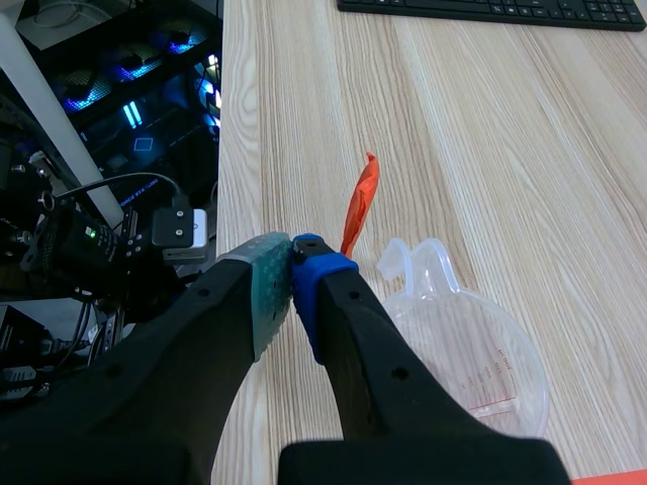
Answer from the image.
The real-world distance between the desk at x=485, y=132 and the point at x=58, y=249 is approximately 15 inches.
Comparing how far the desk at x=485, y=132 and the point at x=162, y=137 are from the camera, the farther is the point at x=162, y=137.
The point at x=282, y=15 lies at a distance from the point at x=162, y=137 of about 24 inches.
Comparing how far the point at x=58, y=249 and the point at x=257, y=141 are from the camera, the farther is the point at x=257, y=141.
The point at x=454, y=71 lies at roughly 17 inches from the camera.
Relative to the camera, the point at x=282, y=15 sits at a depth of 18 inches.
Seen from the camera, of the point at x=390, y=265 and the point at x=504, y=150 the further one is the point at x=504, y=150.
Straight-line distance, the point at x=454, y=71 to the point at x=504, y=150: 5 inches.
